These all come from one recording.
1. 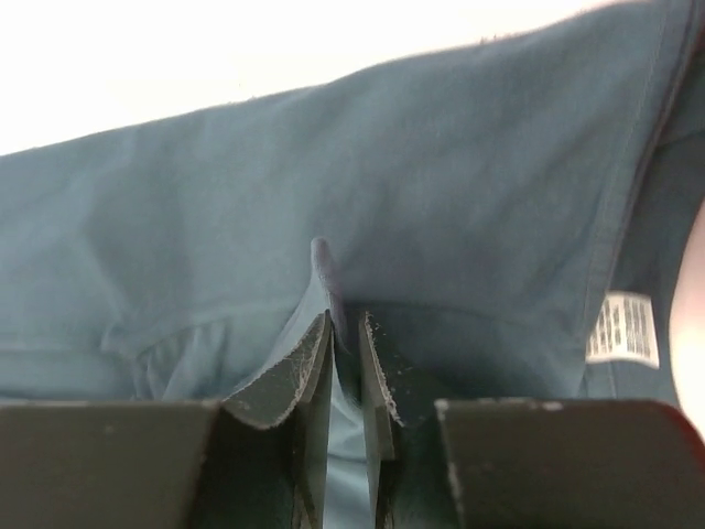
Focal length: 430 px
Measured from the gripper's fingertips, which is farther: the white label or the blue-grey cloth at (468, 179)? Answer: the white label
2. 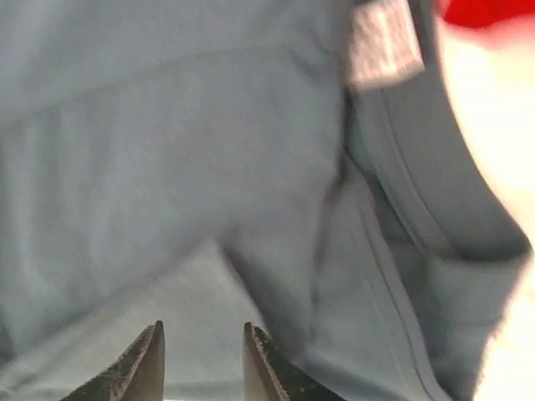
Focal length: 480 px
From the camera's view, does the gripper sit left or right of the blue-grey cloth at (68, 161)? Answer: right
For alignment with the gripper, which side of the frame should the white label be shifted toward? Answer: left
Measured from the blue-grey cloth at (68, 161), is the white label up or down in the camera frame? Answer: up
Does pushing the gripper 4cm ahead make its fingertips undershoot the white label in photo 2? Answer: yes
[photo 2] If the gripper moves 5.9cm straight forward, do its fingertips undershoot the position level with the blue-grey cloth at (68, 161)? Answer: yes
